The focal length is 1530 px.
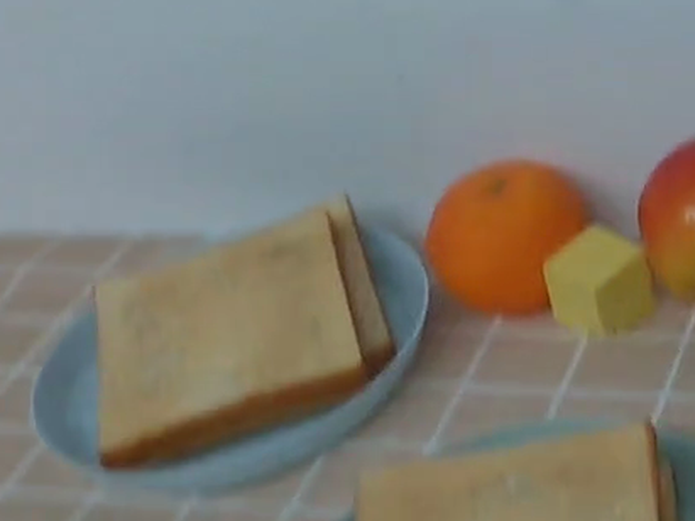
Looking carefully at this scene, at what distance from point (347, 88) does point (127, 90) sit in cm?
13.0

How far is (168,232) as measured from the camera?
90.9cm

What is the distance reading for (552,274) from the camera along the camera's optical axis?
0.711m

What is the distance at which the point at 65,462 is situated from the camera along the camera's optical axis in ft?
2.485

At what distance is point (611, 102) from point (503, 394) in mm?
150

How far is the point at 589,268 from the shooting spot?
0.701 meters

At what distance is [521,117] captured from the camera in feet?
2.476

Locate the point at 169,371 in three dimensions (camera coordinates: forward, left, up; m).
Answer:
(0.719, 0.077, -0.049)

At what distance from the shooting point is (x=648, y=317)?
711mm

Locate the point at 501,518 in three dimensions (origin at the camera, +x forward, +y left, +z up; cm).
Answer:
(55.6, -5.5, -9.3)

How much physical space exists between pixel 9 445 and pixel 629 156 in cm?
32.6

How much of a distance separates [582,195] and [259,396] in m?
0.193

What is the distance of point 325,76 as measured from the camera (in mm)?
791

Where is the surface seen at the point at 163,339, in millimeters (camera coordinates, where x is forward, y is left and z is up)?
(733, 82, -35)

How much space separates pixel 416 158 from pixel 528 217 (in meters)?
0.099

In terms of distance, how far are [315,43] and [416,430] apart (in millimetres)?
207

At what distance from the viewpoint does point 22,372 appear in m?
0.834

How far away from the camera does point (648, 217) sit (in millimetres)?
685
